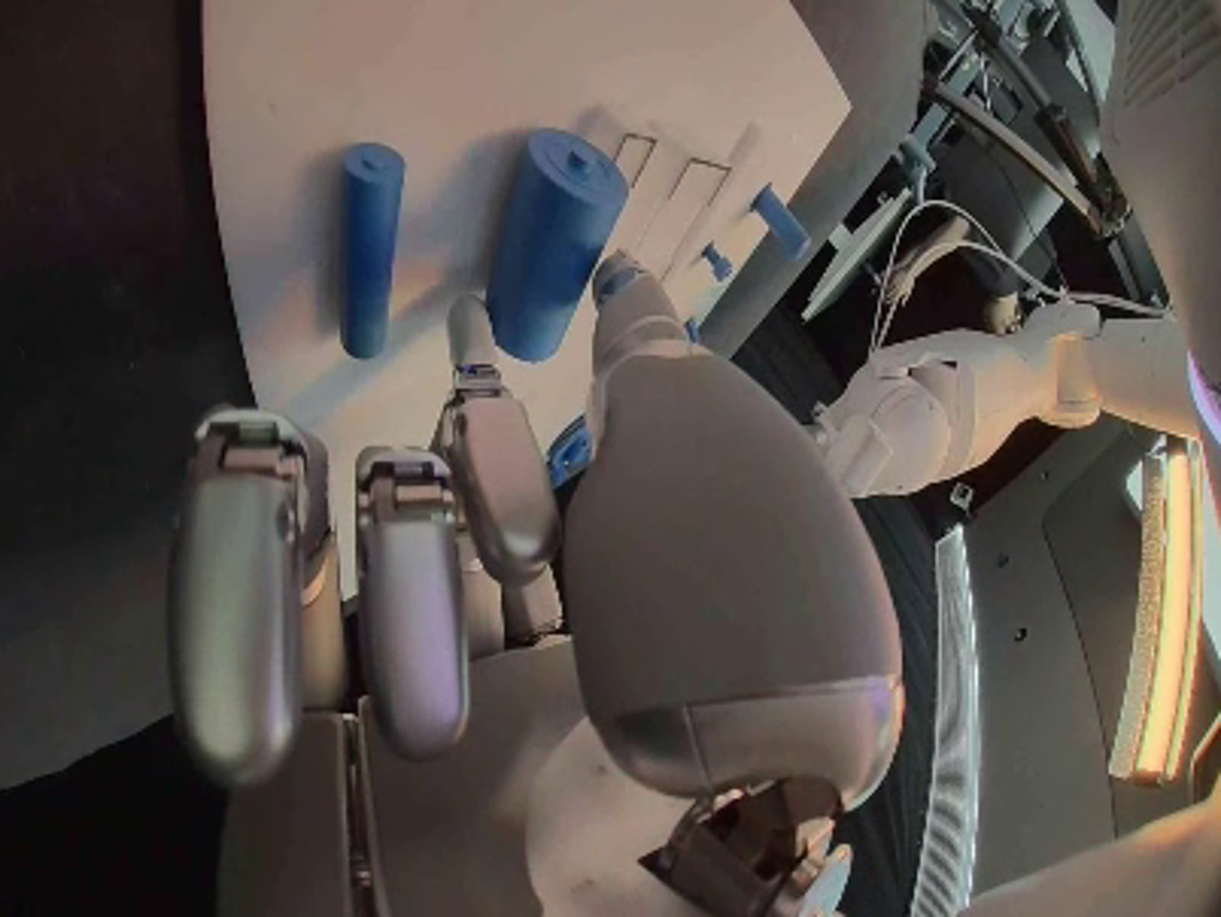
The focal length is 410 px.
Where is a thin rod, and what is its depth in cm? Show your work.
Location: (369, 244)
Edge pixels: (372, 144), (372, 356)
Size in the image = 356 − 144 = 212 px
True size ≈ 4.9 cm
Distance = focal length × true size / size in the image = 410 × 4.9 / 212 = 9.5 cm
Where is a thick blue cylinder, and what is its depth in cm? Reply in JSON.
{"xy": [554, 238], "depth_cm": 11.2}
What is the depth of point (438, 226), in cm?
11.8
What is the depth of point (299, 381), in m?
0.119
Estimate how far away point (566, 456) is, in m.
0.372
